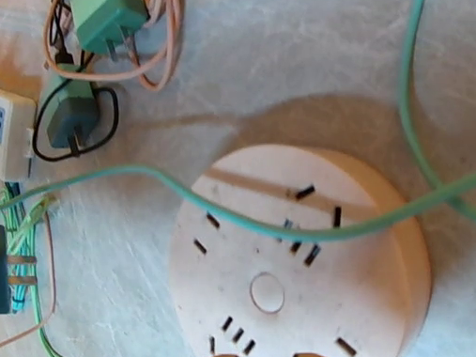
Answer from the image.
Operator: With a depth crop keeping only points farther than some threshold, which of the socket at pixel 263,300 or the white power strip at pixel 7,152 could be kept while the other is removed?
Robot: the white power strip
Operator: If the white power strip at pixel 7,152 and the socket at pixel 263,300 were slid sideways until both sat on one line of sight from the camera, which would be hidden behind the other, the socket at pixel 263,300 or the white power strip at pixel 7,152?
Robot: the white power strip
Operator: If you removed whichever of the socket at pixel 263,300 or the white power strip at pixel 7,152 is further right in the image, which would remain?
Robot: the white power strip
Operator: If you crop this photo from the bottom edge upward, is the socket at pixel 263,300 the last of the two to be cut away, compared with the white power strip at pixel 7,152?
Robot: no
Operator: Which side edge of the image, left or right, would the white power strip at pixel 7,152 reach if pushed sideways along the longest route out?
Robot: right
